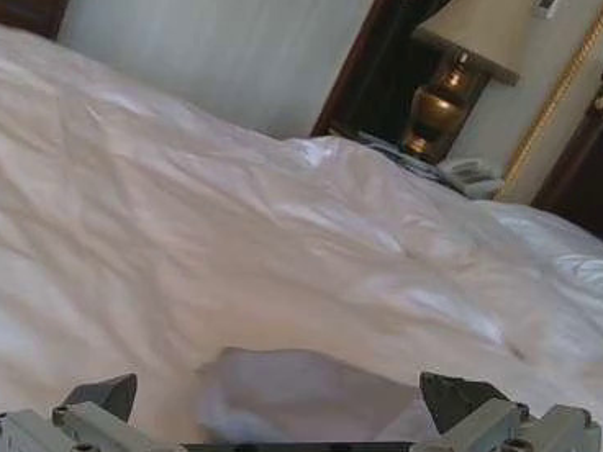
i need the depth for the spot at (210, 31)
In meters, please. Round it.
3.44 m.

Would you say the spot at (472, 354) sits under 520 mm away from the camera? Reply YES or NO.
NO.

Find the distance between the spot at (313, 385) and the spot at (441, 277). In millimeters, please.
625 mm.

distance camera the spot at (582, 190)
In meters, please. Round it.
2.17 m.

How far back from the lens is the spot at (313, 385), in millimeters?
474 mm.

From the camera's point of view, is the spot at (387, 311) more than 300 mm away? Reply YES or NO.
YES.

